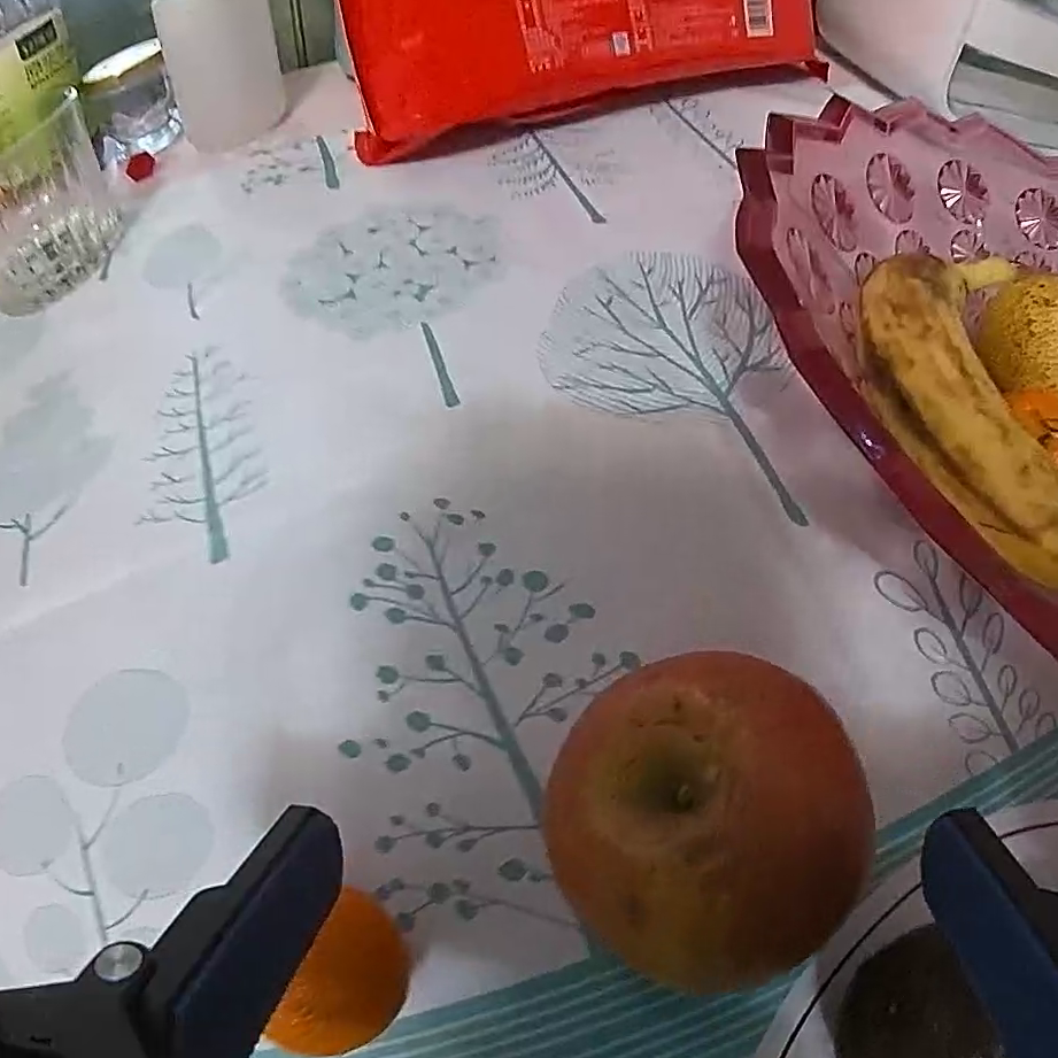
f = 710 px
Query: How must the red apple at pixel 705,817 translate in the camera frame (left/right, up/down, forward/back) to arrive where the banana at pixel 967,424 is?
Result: 7.5 cm to the right, 8.3 cm up, 5.0 cm forward
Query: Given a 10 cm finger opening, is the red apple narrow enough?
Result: yep
